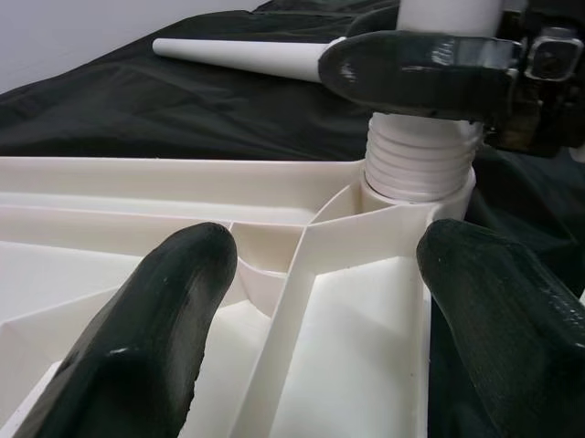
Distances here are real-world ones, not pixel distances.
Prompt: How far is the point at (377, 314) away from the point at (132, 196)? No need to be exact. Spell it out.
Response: Seventeen centimetres

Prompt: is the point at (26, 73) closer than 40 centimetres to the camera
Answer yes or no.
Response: No

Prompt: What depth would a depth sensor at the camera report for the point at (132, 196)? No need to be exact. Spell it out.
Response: Twenty-five centimetres

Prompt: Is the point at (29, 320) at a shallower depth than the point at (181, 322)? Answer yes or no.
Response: No

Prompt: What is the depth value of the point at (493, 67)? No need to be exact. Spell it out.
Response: Eleven centimetres

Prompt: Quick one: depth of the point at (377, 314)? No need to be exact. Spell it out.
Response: Sixteen centimetres

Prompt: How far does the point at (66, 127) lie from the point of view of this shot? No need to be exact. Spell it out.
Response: Thirty-seven centimetres

